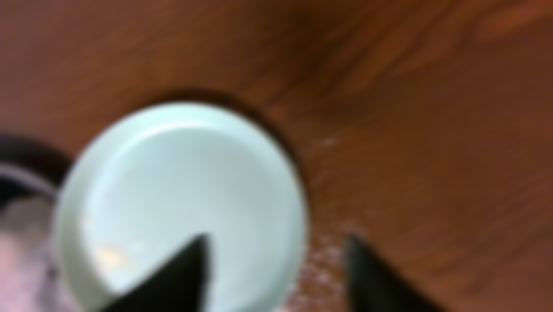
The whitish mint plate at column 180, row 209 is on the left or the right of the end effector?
Left
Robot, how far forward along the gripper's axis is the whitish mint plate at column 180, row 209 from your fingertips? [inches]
4.9 inches
